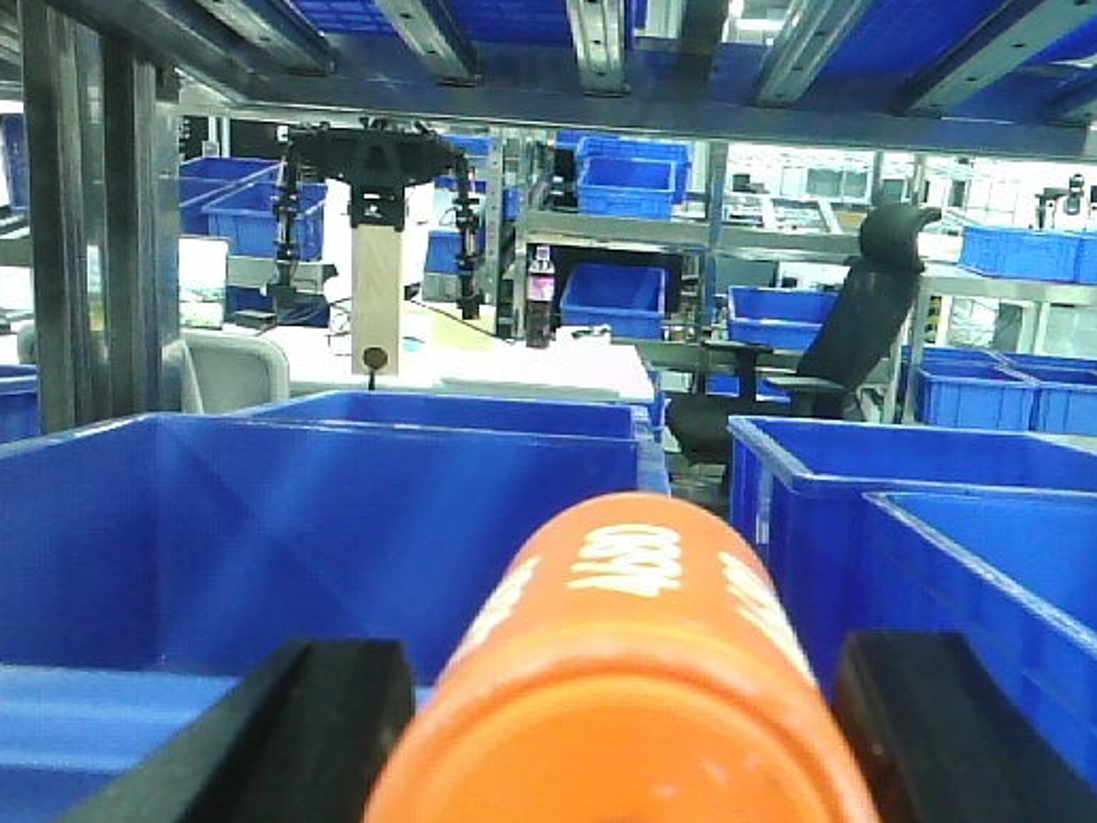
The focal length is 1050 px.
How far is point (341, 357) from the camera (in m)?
2.039
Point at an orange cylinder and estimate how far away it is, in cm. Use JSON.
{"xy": [623, 781], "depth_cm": 8.5}
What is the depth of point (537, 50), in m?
0.970
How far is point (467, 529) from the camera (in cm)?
69.5
